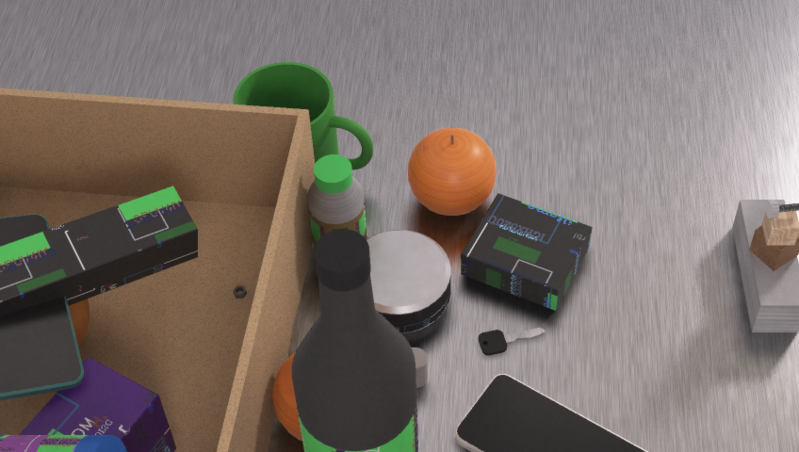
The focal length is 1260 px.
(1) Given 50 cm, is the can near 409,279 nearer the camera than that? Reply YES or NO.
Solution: NO
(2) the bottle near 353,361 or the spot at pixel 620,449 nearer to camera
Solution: The bottle near 353,361
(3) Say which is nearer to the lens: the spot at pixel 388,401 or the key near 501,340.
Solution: The spot at pixel 388,401
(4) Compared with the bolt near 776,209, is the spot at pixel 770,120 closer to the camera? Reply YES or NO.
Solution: NO
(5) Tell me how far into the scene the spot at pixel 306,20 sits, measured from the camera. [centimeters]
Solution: Around 125.0 cm
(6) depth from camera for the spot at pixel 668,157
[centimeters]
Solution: Around 112.1 cm
